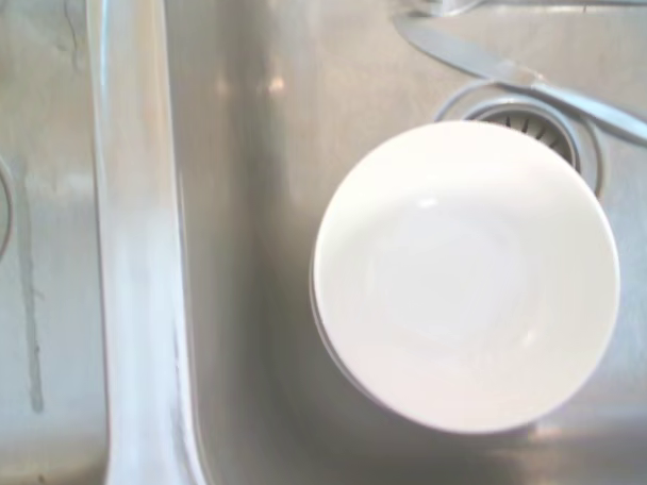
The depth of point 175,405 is 0.23 m.
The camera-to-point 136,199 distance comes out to 0.23 m.
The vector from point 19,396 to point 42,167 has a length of 0.15 m.
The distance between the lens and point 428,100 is 0.43 m.
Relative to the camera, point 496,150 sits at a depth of 0.33 m.
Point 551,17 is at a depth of 0.44 m.
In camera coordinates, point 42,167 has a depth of 0.43 m.
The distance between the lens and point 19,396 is 0.43 m.
